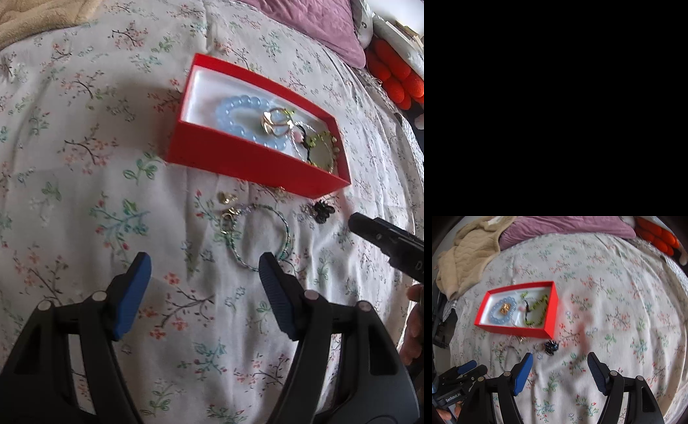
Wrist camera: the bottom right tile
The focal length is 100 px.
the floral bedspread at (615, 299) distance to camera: 18.8 cm
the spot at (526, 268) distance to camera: 25.1 cm
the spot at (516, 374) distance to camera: 7.3 cm
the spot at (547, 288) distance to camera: 17.4 cm
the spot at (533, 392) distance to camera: 15.2 cm
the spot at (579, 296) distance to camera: 20.5 cm
